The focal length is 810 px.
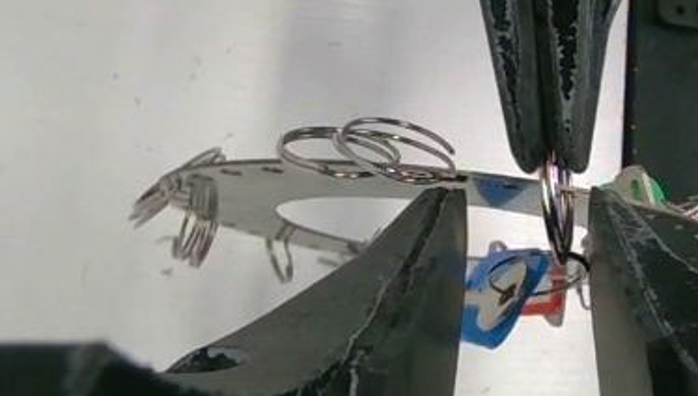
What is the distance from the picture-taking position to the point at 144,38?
44.0 centimetres

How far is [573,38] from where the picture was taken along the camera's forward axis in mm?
119

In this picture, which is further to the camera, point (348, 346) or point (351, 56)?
point (351, 56)

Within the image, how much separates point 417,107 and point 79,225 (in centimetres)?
17.4

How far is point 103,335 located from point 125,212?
58 millimetres

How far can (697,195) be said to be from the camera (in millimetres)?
449

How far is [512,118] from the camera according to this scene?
13.0 centimetres

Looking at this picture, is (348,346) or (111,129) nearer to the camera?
(348,346)

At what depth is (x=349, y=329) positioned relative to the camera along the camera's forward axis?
0.280 ft

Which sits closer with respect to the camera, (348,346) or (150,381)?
(150,381)

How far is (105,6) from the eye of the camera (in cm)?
44.1

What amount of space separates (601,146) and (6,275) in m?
0.305

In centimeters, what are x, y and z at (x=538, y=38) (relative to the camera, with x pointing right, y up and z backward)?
(2.9, 2.5, -12.2)

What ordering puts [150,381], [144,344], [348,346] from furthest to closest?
[144,344], [348,346], [150,381]

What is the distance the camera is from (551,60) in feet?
0.401

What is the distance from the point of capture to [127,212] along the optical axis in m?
0.429

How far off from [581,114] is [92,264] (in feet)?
1.116

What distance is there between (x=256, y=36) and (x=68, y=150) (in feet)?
0.346

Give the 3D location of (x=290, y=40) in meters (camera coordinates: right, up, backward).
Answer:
(-0.030, 0.084, -0.445)

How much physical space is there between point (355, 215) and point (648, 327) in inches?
14.06

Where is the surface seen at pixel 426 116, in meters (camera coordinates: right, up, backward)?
(0.043, 0.044, -0.444)

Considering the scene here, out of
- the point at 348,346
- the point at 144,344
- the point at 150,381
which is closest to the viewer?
the point at 150,381

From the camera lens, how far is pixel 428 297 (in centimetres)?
9.7
